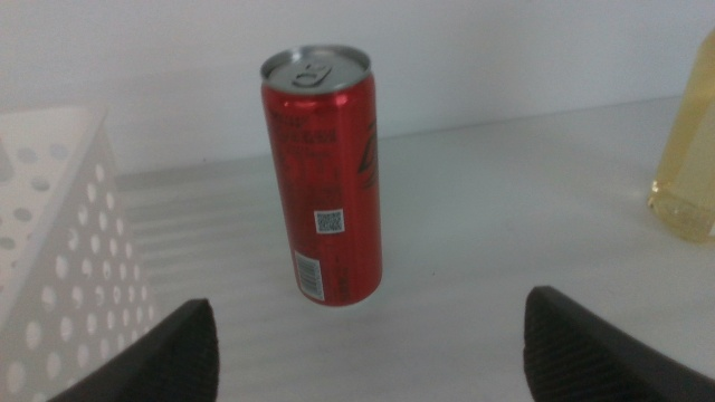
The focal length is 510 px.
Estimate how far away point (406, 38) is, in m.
0.429
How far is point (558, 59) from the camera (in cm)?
45.9
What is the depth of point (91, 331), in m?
0.210
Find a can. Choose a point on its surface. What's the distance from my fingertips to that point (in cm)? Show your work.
Where the fingertips would meet: at (374, 332), depth ≈ 11.9 cm
Can: at (326, 175), depth ≈ 23.8 cm
Ahead = object depth − fingertip depth = 23.8 − 11.9 = 11.9 cm
Right of the fingertips ≈ -1.9 cm
Down from the fingertips ≈ -4.3 cm
Total distance = √(ahead² + right² + down²) = √(11.9² + (-1.9)² + (-4.3)²) = 12.8 cm
